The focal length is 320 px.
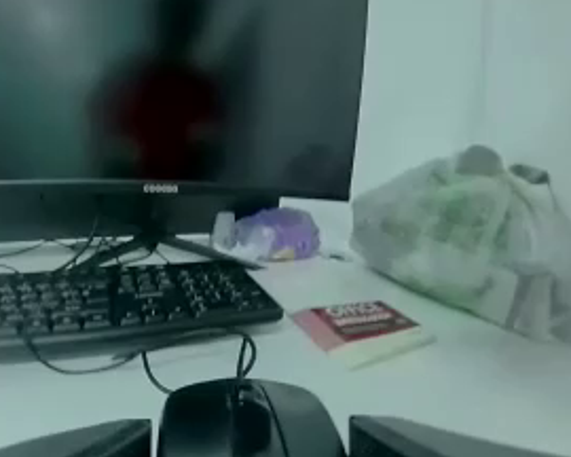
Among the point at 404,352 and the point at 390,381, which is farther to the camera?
the point at 404,352

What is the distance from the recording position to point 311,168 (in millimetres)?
497

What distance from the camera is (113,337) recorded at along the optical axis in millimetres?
213

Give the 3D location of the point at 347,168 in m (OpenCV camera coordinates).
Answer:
(0.104, -0.101, 0.531)

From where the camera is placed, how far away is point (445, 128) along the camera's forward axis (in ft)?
1.959

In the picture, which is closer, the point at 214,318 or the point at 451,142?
the point at 214,318

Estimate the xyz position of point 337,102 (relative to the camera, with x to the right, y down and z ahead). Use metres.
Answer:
(0.083, -0.199, 0.493)

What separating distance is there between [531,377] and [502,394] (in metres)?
0.065

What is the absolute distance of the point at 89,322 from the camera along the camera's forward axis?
209mm

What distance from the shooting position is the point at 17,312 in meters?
0.197

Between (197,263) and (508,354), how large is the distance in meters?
0.376

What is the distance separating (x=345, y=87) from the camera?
0.494 m

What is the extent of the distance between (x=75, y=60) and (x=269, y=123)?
10.39 inches

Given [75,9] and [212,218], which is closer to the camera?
[75,9]

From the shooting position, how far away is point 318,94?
18.60 inches

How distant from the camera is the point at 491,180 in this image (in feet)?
1.178

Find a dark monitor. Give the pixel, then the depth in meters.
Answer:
(136, 66), 0.341 meters

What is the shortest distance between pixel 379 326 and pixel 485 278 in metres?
0.144
